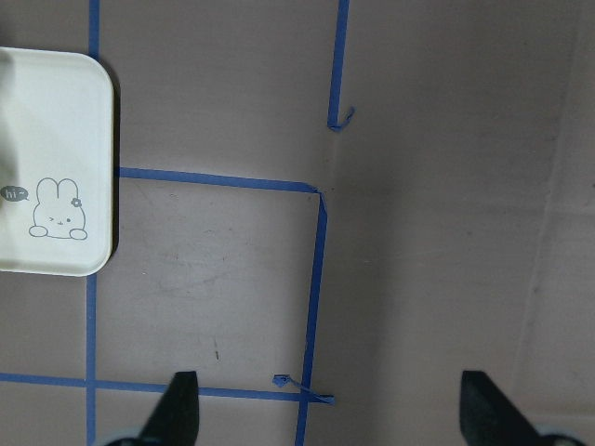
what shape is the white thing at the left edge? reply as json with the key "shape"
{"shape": "rounded rectangle"}
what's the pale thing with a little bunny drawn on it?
it's a shallow white tray with rounded corners.
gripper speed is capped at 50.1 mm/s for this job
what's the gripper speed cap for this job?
the gripper speed is capped at 50.1 mm/s.
End effector frame, image vertical: up or down toward the tray @ (51,120)?
Move the hand up.
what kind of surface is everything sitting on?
a flat grey surface with blue lines
Which way should I jog the tool to line it up with the tray @ (51,120), left or right?
Looks like left.
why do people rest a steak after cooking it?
so it keeps its juices
